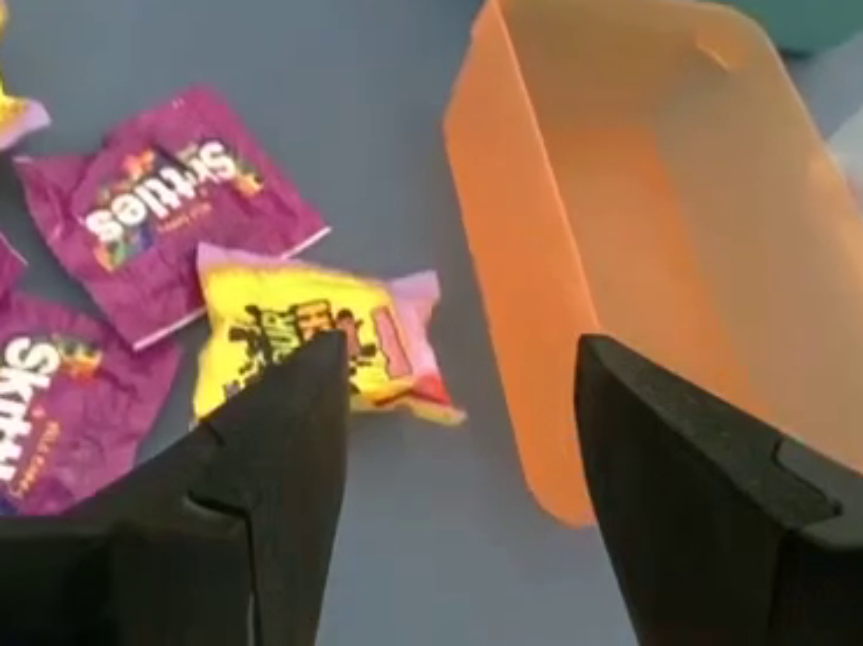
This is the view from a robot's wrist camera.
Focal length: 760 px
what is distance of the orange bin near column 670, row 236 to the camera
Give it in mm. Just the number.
321

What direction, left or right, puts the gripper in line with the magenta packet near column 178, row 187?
left

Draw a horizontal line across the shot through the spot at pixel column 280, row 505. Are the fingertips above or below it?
above

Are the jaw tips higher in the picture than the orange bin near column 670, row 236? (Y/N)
N

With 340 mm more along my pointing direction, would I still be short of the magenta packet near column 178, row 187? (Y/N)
N

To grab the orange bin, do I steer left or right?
right

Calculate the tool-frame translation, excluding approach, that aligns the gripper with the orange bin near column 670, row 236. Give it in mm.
104 to the right, then 60 down

